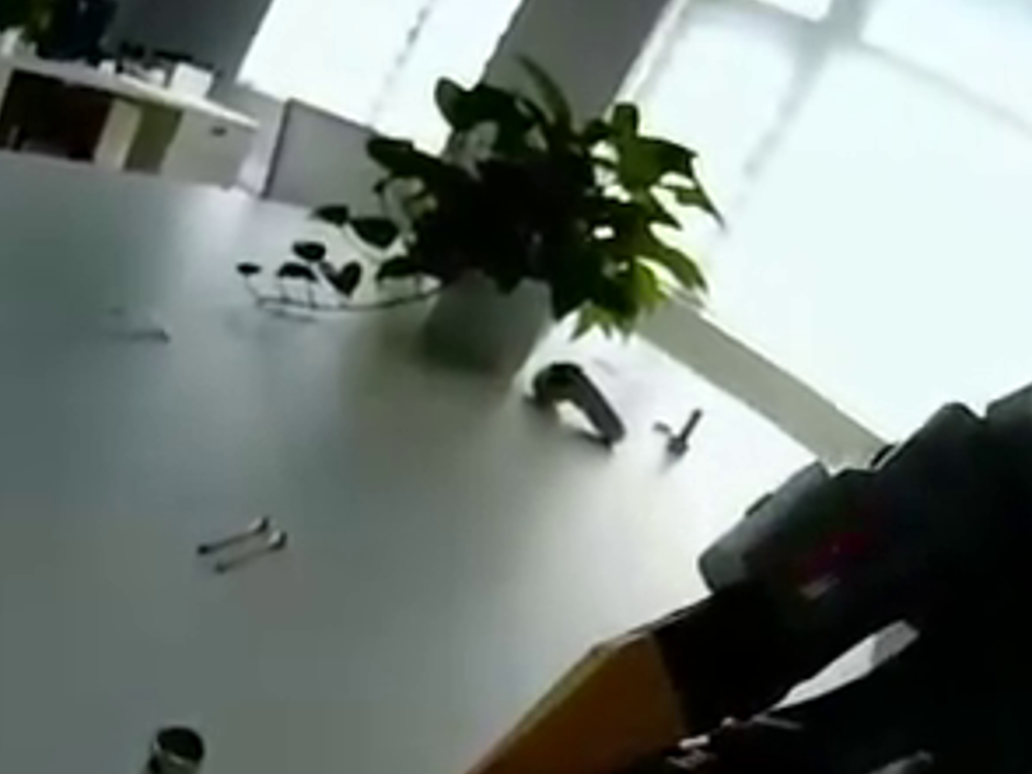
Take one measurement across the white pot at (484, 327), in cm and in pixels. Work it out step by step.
Real size ≈ 14.0 cm
Opposite edges: (425, 323), (544, 330)
Size in pixels = sqrt((544 - 425)^2 + (330 - 323)^2) = 119 px
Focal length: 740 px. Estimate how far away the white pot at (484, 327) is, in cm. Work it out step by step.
Distance = focal length * real size / size in pixels = 740 * 14.0 / 119 = 87.1 cm
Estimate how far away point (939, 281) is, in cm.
184.0
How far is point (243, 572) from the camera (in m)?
0.345
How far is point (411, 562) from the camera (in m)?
0.422
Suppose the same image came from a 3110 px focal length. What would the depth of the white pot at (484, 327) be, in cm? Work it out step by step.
Distance = focal length * real size / size in pixels = 3110 * 14.0 / 119 = 365.9 cm
